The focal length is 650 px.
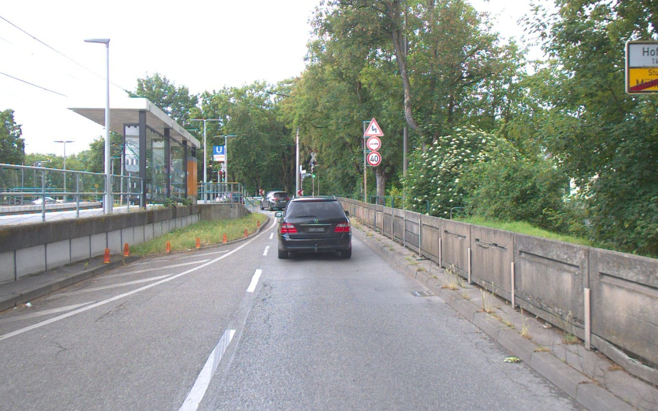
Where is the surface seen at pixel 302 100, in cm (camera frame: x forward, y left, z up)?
(5094, 214, 789)

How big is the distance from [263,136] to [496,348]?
222 feet

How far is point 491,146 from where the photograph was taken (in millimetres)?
22635

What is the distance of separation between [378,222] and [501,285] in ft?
45.4

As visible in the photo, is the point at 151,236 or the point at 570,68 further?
the point at 151,236

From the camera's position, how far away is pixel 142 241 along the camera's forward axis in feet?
58.6

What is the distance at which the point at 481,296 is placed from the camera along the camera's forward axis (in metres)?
9.15

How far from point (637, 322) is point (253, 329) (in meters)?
4.07

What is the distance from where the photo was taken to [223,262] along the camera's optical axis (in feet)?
48.7

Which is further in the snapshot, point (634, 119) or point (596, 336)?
point (634, 119)

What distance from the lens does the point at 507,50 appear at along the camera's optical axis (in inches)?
1135

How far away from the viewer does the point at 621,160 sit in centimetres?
1217

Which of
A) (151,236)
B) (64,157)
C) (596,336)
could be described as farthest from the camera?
(64,157)

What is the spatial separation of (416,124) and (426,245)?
14758 mm

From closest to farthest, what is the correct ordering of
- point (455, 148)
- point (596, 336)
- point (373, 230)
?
point (596, 336) < point (373, 230) < point (455, 148)

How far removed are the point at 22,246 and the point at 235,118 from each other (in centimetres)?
5818

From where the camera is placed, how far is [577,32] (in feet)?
40.2

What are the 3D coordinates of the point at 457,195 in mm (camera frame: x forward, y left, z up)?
(26436, -5228, 399)

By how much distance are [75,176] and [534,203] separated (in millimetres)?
14337

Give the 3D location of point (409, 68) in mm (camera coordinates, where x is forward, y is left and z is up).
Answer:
(27603, -3417, 5607)

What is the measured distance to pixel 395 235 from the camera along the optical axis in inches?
733

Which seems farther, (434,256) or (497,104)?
(497,104)

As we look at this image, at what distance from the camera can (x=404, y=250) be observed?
16041 mm
